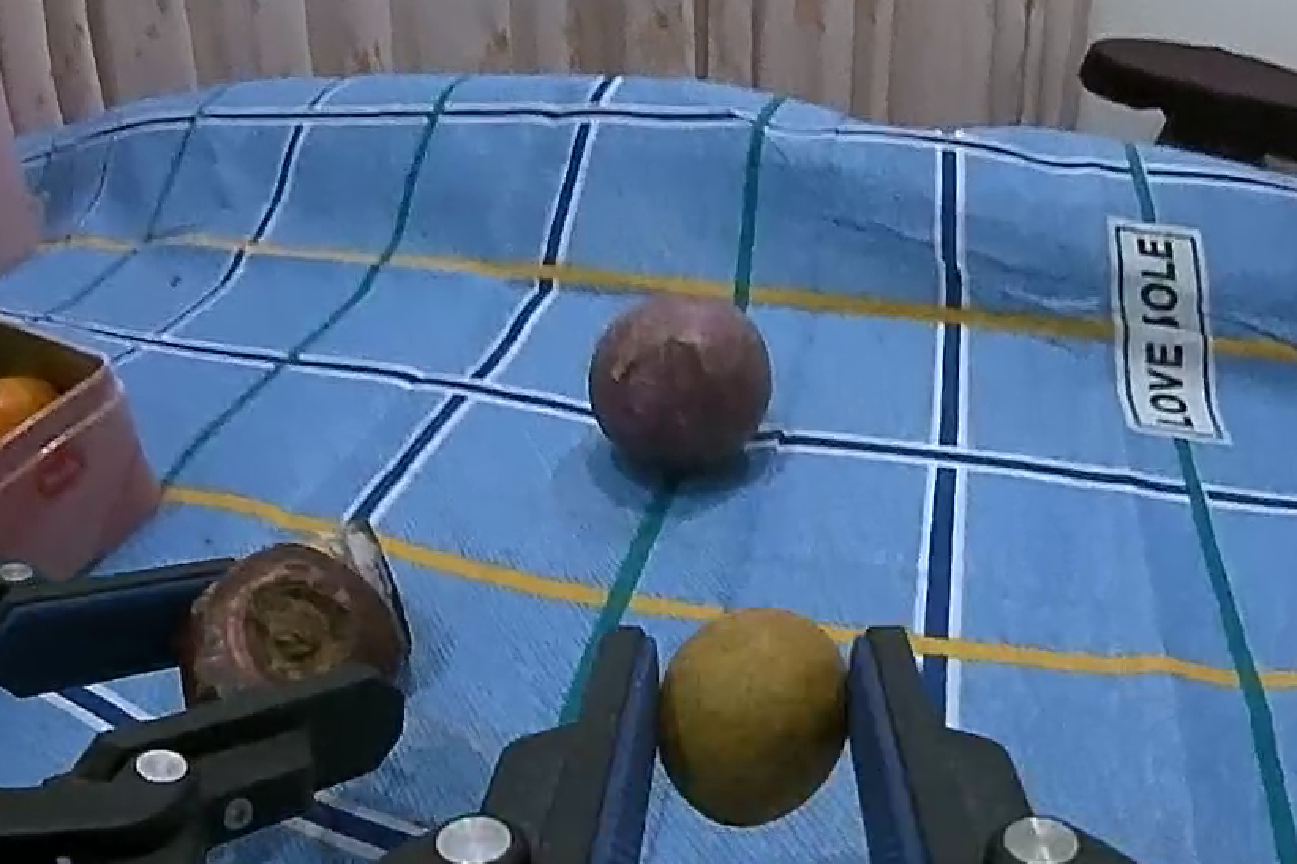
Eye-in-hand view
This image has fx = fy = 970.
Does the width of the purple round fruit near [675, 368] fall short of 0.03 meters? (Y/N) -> N.
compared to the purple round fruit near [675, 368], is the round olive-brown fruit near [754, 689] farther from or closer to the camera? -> closer
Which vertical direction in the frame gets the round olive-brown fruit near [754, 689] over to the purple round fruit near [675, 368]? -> up
